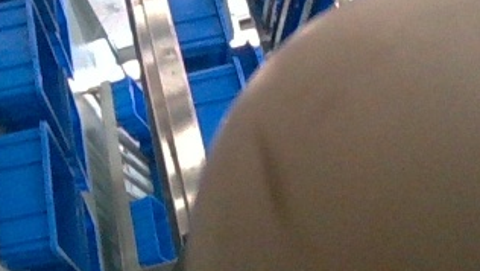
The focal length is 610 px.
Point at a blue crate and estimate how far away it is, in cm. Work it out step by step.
Position in the image: (204, 26)
Opposite edges: (172, 17), (222, 3)
Size in pixels = √((222 − 172)² + (17 − 3)²) = 52 px
Actual size ≈ 15.0 cm
Distance = focal length × actual size / size in pixels = 610 × 15.0 / 52 = 176.0 cm
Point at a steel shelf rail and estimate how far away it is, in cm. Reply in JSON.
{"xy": [151, 2], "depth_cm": 172.1}
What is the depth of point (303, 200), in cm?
6.9
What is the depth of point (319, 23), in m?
0.08
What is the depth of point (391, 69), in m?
0.07
